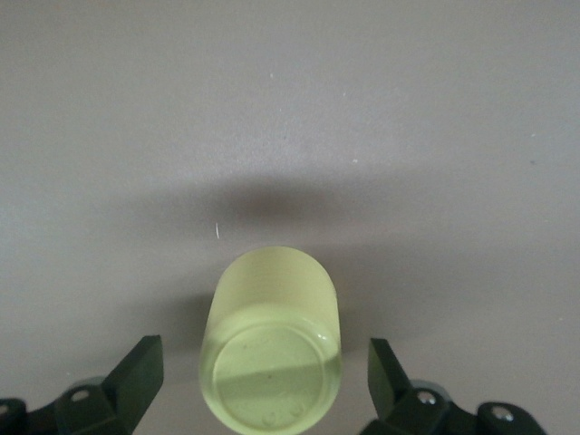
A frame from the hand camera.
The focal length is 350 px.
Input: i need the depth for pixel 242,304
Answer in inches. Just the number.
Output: 5.5
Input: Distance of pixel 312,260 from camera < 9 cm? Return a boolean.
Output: False
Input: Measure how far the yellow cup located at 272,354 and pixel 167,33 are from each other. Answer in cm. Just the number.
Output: 18.6
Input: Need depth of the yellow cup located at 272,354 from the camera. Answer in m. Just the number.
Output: 0.132
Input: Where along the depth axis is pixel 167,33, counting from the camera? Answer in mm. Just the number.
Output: 202
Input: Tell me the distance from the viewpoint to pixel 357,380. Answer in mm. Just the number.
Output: 224
